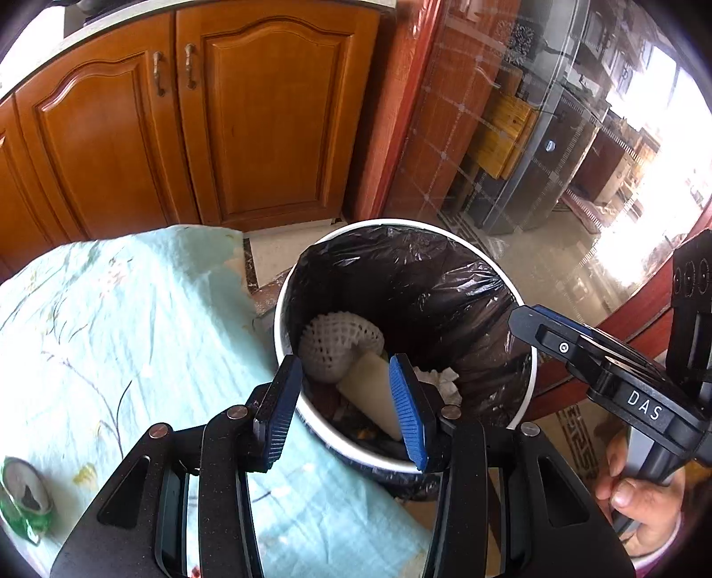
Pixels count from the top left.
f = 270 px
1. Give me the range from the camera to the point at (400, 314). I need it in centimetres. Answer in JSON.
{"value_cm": 27.5}
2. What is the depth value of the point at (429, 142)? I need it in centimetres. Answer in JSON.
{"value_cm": 50.5}
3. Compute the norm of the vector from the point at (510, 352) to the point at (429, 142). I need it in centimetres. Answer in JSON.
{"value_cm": 48.3}
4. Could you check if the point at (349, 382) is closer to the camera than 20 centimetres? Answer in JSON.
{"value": false}
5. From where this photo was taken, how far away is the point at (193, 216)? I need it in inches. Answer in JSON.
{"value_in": 27.1}
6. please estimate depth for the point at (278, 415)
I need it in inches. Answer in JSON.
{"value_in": 3.2}
